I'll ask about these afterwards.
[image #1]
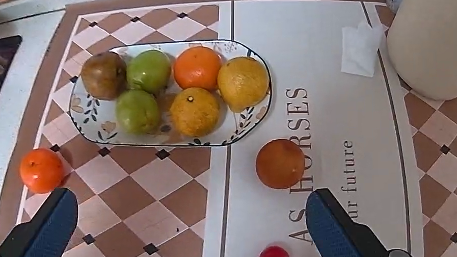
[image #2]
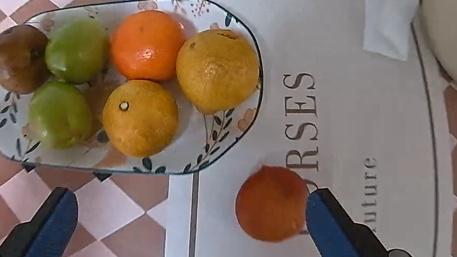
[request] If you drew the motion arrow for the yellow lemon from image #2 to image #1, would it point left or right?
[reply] right
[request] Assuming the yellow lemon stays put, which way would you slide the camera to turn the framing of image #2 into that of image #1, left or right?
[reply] left
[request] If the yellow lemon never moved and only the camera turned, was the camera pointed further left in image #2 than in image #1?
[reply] no
